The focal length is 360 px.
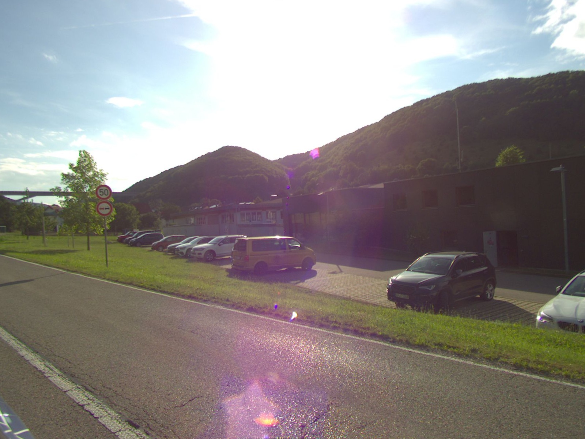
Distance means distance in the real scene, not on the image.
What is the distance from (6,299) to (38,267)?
6.98m

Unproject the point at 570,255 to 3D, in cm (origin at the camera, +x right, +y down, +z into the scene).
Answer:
(1254, 158, 1687)

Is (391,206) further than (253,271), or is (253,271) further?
(391,206)

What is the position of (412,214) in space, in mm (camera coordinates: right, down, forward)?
(8603, -378, 26507)

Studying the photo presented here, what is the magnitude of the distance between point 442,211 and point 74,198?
91.0 ft

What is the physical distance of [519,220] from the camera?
20.8 m

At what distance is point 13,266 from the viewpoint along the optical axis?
1405 cm

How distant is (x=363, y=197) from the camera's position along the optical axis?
106 ft

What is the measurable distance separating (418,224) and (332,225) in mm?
7377

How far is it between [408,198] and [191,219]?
51561mm

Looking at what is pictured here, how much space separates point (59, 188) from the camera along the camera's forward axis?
91.3 feet

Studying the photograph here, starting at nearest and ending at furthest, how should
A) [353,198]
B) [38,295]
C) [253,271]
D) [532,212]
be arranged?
[38,295] < [253,271] < [532,212] < [353,198]

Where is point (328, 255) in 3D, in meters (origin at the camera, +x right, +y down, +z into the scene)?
(2.91, 2.86, 29.77)

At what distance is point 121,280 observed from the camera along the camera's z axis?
32.6ft

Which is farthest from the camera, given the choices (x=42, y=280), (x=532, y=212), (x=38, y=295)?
(x=532, y=212)

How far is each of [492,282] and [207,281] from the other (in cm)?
972

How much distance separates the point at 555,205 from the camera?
1939 cm

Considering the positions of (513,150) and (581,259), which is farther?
(513,150)

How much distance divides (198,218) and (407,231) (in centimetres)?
5025

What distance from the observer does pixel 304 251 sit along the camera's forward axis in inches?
802

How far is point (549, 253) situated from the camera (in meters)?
19.7

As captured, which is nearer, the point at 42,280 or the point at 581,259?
the point at 42,280

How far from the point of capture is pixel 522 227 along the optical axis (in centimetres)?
2071
